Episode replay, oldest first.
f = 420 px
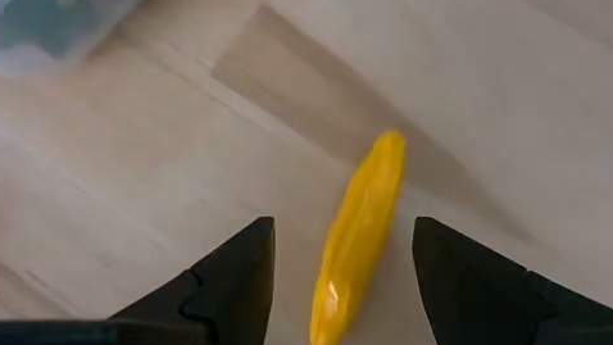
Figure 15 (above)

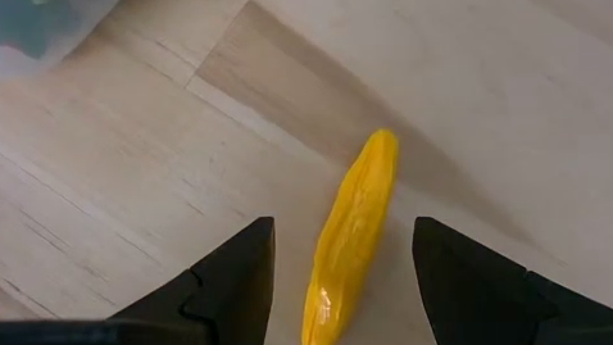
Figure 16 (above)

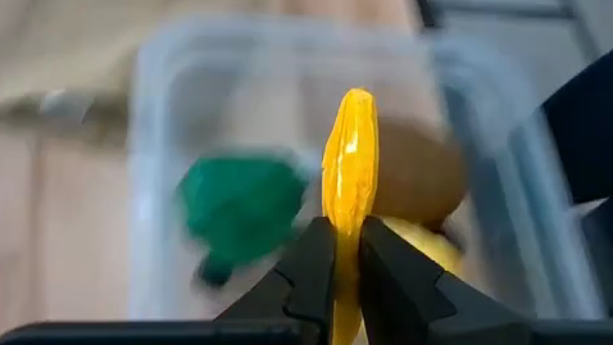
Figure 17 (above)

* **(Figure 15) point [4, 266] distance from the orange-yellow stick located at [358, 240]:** 11.0 cm.
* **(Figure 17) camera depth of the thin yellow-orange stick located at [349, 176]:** 10.2 cm.
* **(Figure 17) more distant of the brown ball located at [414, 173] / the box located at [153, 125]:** The brown ball.
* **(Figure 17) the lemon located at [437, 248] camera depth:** 18.0 cm.
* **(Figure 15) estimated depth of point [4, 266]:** 13.0 cm.
